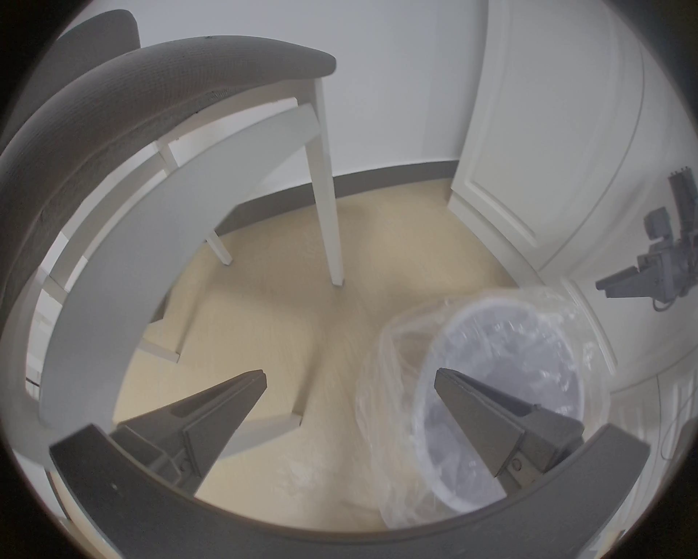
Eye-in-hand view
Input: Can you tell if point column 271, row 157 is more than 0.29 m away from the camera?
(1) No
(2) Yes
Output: 1
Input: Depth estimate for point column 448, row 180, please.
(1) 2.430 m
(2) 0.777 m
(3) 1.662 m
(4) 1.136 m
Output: 2
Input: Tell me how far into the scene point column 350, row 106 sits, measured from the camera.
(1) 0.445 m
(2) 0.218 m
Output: 1
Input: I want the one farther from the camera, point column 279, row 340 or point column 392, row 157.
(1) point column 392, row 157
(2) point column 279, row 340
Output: 1
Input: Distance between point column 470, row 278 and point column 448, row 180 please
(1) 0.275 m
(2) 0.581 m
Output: 2
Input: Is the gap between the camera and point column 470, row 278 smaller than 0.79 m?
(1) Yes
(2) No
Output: 1
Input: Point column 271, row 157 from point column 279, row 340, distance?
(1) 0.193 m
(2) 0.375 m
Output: 2
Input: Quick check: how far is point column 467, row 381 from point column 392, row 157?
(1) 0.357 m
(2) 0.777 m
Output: 2
